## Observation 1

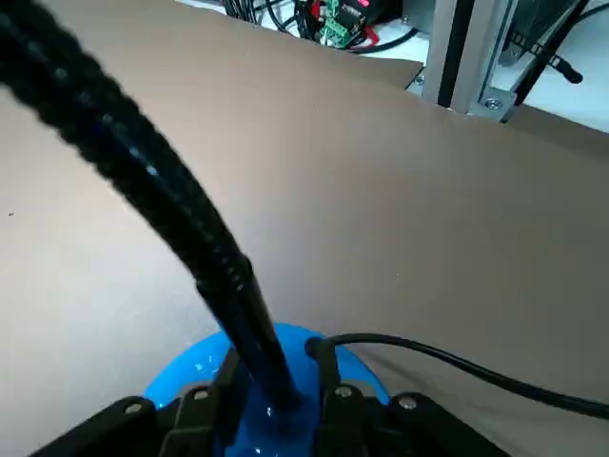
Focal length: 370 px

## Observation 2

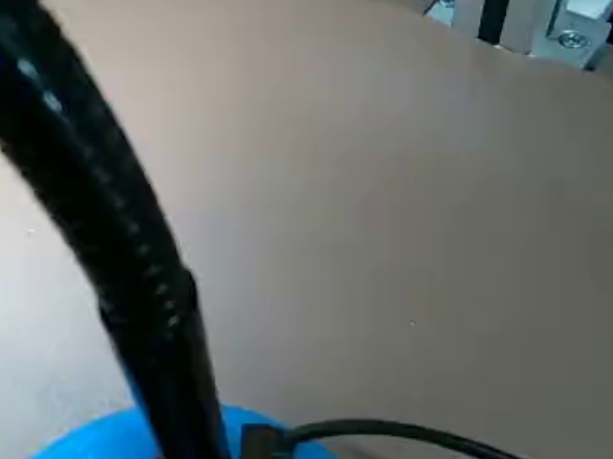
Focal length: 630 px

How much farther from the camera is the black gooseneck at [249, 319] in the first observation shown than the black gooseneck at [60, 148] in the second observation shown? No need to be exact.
29 mm

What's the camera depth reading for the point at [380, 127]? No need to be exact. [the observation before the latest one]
282 mm

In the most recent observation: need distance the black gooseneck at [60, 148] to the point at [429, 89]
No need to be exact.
247 mm

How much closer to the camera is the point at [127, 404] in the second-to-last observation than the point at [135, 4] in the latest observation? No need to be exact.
233 mm

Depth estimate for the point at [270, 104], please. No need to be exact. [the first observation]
315 mm

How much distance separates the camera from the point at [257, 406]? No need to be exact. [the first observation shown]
143 mm

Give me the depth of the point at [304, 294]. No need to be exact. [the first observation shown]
215 mm

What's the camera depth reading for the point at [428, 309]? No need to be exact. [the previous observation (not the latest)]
201 mm

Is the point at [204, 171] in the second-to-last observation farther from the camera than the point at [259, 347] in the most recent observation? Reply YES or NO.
YES

